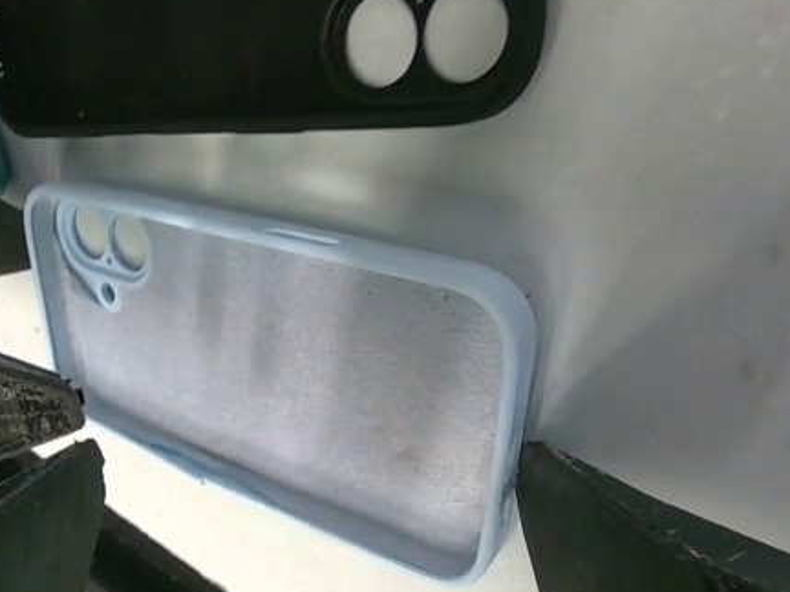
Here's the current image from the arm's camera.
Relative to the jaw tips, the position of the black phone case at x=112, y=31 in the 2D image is higher.
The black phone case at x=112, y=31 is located 116 mm from the end effector's fingertips.
